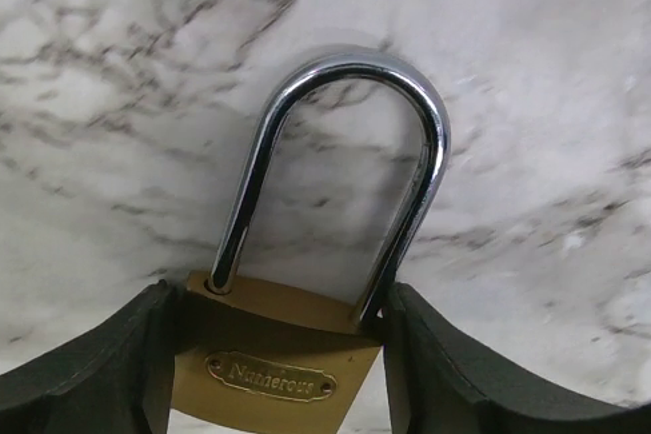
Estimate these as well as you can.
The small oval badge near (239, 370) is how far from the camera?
Seen from the camera, the small oval badge near (239, 370) lies at a depth of 14cm.
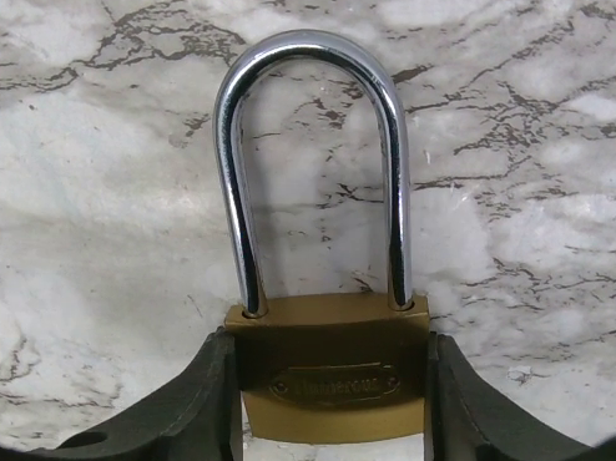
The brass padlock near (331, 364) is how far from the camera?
Seen from the camera, the brass padlock near (331, 364) lies at a depth of 14cm.
